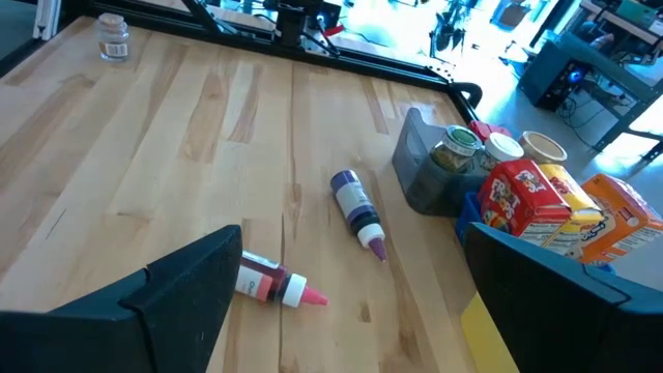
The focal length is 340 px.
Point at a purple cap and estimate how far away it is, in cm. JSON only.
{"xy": [376, 245], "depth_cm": 36.4}
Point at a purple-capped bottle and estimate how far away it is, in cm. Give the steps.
Pixel: (357, 208)
Edge pixels: (348, 224), (374, 209)
Size in the image = sqrt((374 - 348)^2 + (224 - 209)^2) = 30 px
Physical size ≈ 3.4 cm
Depth = focal length * physical size / size in the image = 340 * 3.4 / 30 = 38.5 cm
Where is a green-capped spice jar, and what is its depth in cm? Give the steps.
Pixel: (452, 153)
Edge pixels: (443, 168), (469, 130)
Size in the image = sqrt((469 - 443)^2 + (168 - 130)^2) = 46 px
Physical size ≈ 5.5 cm
Depth = focal length * physical size / size in the image = 340 * 5.5 / 46 = 40.7 cm
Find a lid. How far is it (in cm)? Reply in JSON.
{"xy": [537, 140], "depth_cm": 42.9}
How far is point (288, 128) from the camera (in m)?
0.503
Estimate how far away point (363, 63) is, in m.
0.696
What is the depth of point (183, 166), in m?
0.399
